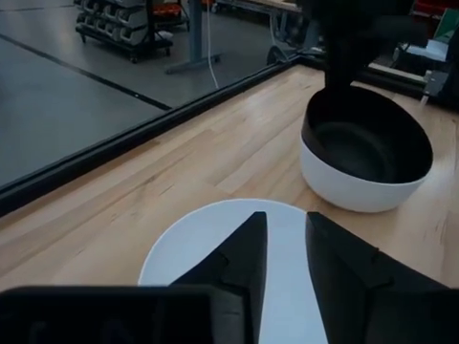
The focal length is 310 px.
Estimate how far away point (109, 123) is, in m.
2.15
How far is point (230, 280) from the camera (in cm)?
6.1
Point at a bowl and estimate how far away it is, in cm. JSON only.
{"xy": [365, 142], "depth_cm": 41.5}
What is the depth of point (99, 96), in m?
2.44
